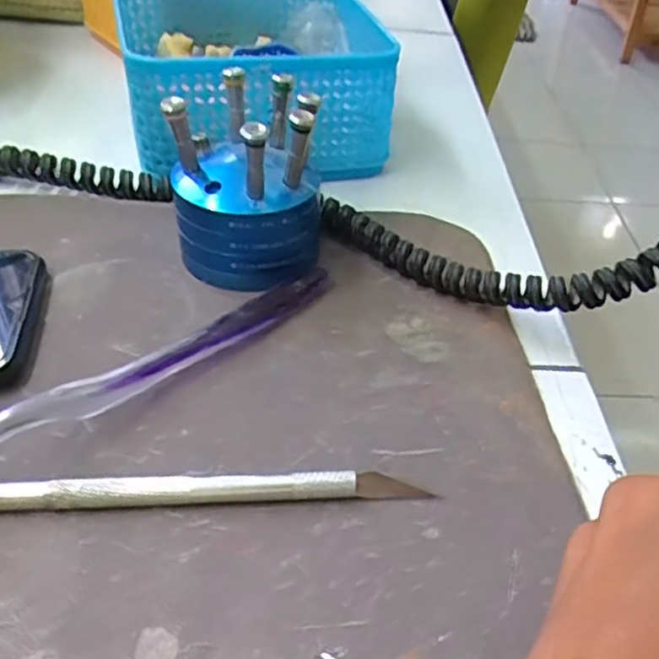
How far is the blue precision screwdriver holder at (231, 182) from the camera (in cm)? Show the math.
Opposite edges: (237, 67), (237, 291)
Physical size ≈ 9.0 cm
Size in the image = 291 - 67 = 224 px
Focal length ≈ 680 px
Distance = focal length · physical size / size in the image = 680 · 9.0 / 224 = 27.3 cm
